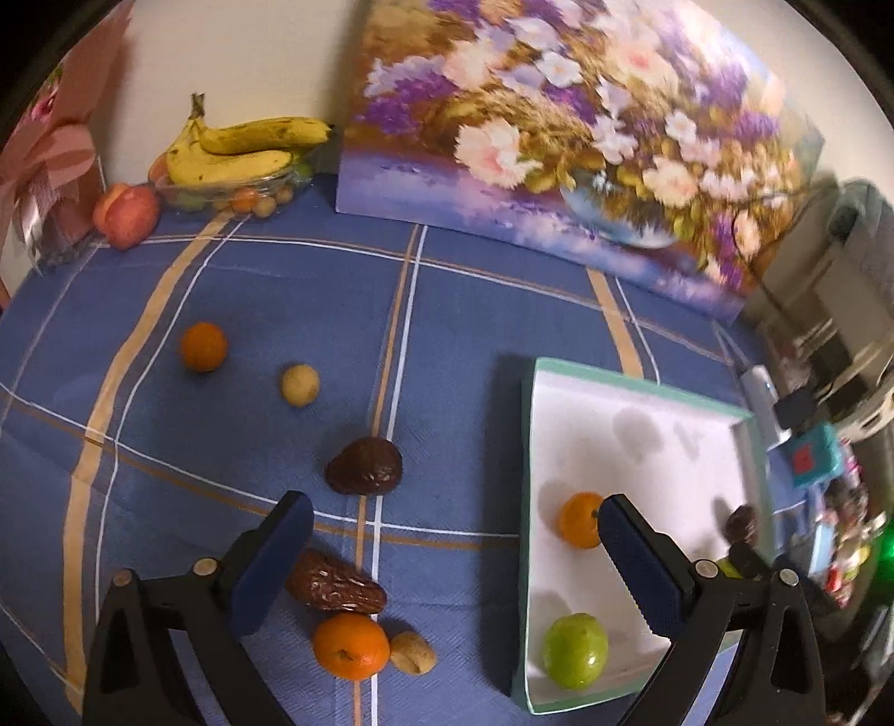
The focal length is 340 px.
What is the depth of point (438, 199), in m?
0.311
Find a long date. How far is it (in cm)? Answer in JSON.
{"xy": [336, 584], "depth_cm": 14.2}
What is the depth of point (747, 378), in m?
0.346
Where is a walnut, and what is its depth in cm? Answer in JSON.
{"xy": [412, 654], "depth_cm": 13.6}
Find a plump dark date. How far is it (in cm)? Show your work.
Location: (364, 473)
Edges: (363, 437), (363, 495)
Size in pixels = 495 - 437 = 58 px
Real size ~ 3.2 cm
Distance from the camera = focal length * real size / size in pixels = 340 * 3.2 / 58 = 18.8 cm
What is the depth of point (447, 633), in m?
0.161
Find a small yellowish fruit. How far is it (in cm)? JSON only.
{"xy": [299, 384], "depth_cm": 19.6}
